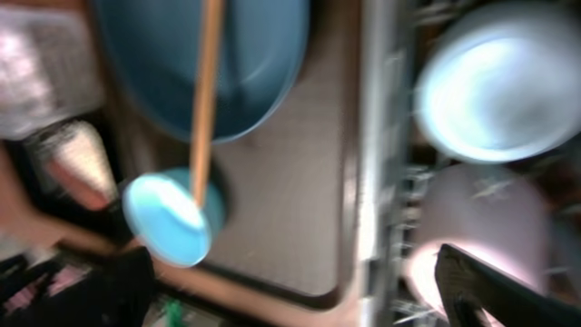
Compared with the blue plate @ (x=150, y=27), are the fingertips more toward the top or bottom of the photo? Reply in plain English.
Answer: The fingertips are closer to the bottom edge than the blue plate @ (x=150, y=27).
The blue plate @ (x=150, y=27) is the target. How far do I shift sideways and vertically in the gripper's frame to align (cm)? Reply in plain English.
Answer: The alignment correction needed for the blue plate @ (x=150, y=27) in the gripper's own frame is 13.7 cm left and 7.2 cm up.
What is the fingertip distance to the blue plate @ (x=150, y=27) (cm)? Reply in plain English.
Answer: From the end effector fingertips to the blue plate @ (x=150, y=27) it is 28.8 cm.
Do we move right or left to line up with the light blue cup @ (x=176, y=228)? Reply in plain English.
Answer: To reach the light blue cup @ (x=176, y=228), the hand has to go left.
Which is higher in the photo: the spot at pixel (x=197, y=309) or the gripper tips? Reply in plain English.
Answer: The gripper tips are higher in the photo.
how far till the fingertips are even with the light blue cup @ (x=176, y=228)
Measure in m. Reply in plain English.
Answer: Along where the gripper points, the separation between its tips and the light blue cup @ (x=176, y=228) is 0.246 m.
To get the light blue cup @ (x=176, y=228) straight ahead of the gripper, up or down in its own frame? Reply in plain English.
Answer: In the gripper frame, pointing straight at the light blue cup @ (x=176, y=228) requires the gripper to move down.
